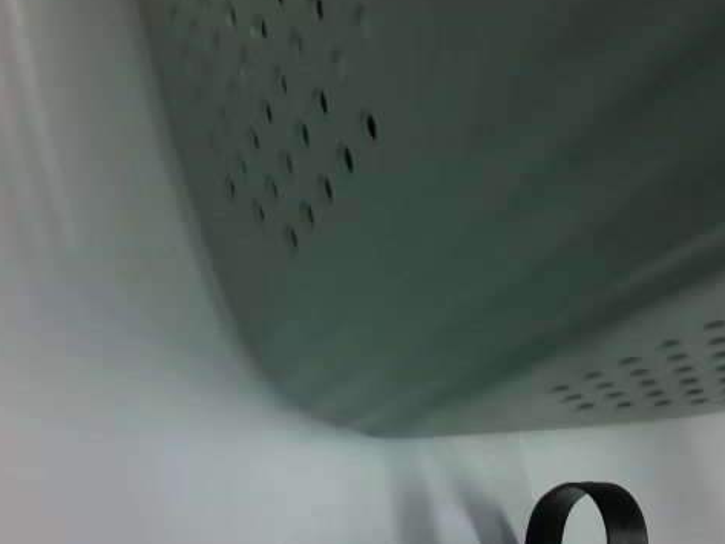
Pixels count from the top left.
Report the point-to-point distance between pixel <474, 55> and pixel <78, 255>. In cm, please. Digits only.

13.2

Which sits closer to the camera, pixel <474, 55> or pixel <356, 134>, in this frame?

pixel <474, 55>

How far does pixel <682, 294> lie from the point of view of this shot? In cm, please. Digits only.

12.7

between pixel <570, 321> and pixel <78, 255> which is further from camera

pixel <78, 255>

What's the range from the camera to pixel <255, 471>? In cm, please. Digits only.

21.4

